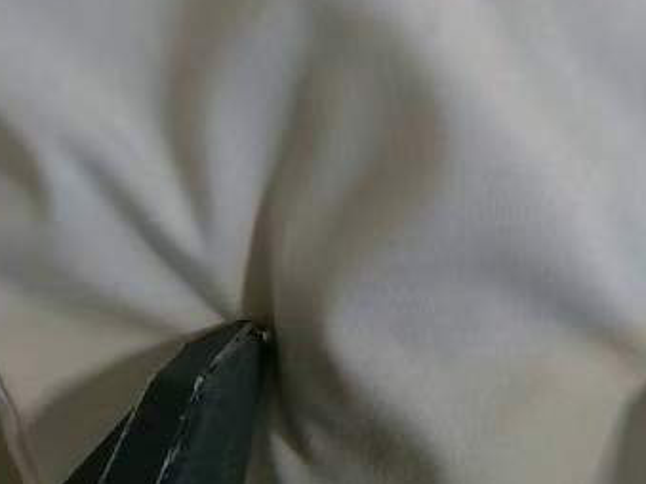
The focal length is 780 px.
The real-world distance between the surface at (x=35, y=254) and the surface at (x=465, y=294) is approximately 0.056 metres.
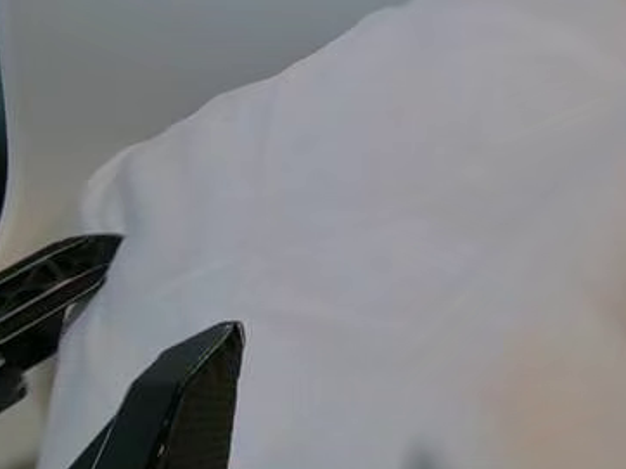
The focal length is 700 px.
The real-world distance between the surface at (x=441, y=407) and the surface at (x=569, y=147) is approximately 0.109 metres.
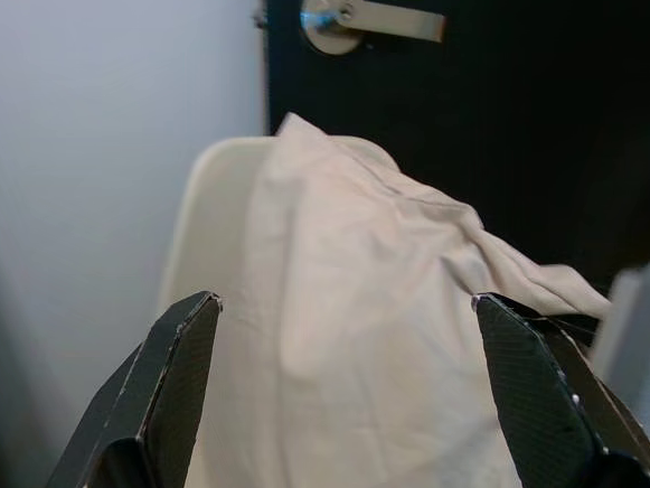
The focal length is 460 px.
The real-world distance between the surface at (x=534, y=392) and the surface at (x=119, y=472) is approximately 0.070 metres.
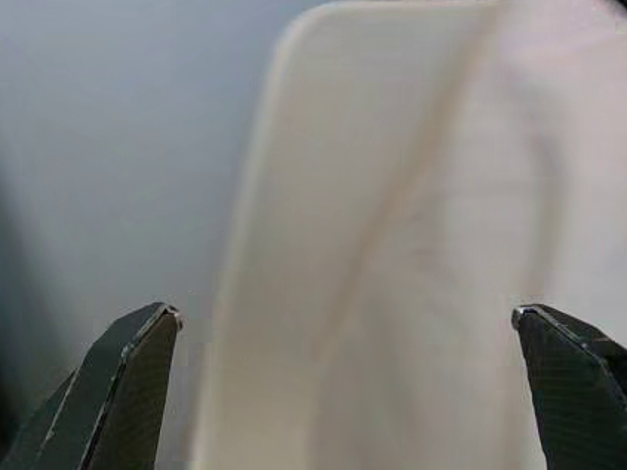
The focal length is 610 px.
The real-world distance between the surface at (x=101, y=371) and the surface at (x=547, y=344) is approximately 0.071 metres.
